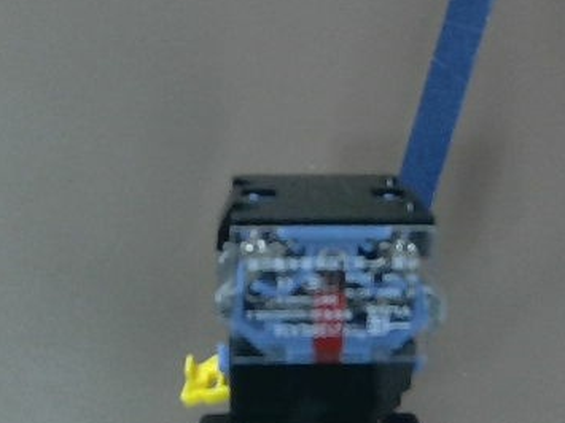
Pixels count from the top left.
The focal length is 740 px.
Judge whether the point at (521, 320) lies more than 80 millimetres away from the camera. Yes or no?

Yes

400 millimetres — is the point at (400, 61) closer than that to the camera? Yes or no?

Yes

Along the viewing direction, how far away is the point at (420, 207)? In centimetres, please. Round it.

13 centimetres from the camera.

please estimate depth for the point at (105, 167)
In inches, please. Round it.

7 inches.

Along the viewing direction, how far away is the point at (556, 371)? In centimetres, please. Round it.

It's roughly 19 centimetres from the lens.

